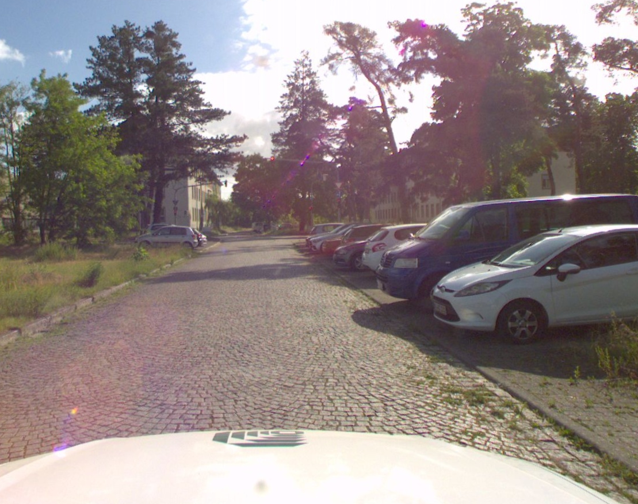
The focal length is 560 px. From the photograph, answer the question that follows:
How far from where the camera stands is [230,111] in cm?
5385

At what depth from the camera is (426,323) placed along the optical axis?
356 inches

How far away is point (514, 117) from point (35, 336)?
29.6 meters

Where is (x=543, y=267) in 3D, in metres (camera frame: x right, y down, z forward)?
(2.89, 0.19, 7.78)

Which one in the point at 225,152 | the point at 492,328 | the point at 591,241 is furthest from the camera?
the point at 225,152

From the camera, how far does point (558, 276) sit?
25.4 ft

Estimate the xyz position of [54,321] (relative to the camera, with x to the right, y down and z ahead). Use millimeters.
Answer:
(-4724, 1230, 9471)

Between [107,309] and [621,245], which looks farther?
[107,309]

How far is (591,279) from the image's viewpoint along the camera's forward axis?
780 cm

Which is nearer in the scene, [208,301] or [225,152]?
[208,301]

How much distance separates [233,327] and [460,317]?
3.21m

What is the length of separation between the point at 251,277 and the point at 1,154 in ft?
74.6

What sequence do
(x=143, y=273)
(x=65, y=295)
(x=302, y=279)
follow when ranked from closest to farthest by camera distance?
(x=65, y=295) → (x=302, y=279) → (x=143, y=273)

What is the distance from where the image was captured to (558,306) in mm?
7767

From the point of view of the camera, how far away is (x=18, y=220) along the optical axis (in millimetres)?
30496

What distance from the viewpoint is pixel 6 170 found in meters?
31.0

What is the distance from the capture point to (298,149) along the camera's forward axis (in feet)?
252

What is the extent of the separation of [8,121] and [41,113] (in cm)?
175

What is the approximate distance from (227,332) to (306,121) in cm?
7056

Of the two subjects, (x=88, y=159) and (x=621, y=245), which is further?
(x=88, y=159)

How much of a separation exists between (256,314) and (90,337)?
2839 millimetres

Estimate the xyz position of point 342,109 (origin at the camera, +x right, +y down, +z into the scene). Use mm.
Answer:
(2586, -18360, 72229)

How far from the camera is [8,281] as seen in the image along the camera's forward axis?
11510 mm
